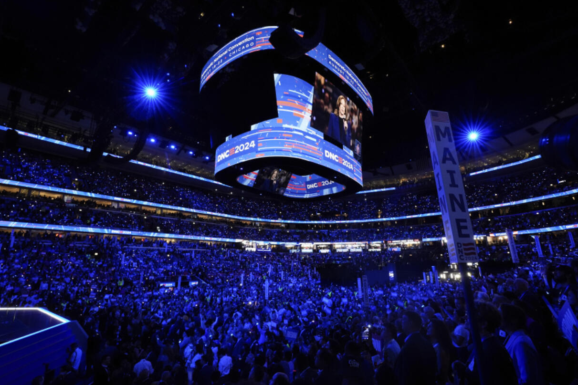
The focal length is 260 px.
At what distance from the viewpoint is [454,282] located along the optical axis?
80.3 feet

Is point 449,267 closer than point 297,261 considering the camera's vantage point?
Yes

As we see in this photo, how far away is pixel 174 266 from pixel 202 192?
19715 mm

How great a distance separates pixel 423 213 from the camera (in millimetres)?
42467

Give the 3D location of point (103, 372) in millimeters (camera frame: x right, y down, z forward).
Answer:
(-3799, 3700, 5270)

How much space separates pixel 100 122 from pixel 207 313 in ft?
58.9

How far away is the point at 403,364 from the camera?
3.10 m

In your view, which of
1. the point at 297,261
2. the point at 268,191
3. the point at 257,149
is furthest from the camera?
the point at 297,261

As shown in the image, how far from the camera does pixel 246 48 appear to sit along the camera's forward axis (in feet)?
33.3

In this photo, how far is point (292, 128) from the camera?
35.9 feet

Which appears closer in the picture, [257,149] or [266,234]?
[257,149]

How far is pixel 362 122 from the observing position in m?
14.2

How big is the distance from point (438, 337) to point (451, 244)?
251 centimetres

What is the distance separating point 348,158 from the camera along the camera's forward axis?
12.9 meters

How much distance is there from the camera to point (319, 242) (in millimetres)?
50531

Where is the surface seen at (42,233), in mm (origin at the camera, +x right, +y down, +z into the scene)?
(-26435, 4398, 27536)

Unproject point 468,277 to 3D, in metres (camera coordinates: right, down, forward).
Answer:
(1.60, 0.76, 2.30)

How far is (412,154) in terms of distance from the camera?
73.9 feet

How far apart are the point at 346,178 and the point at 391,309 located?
244 inches

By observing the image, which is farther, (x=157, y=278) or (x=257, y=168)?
(x=157, y=278)

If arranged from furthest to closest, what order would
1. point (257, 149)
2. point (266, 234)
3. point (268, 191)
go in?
point (266, 234)
point (268, 191)
point (257, 149)

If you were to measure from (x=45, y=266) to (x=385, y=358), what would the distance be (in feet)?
78.4

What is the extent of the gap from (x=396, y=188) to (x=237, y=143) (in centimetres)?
3821
